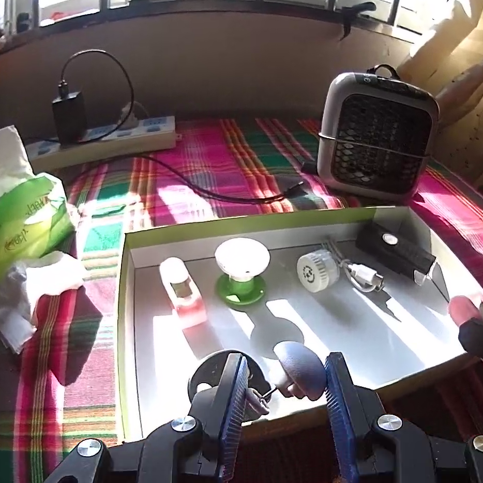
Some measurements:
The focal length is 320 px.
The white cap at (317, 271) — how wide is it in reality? 3.0 cm
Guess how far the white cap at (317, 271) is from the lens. 21.3 cm
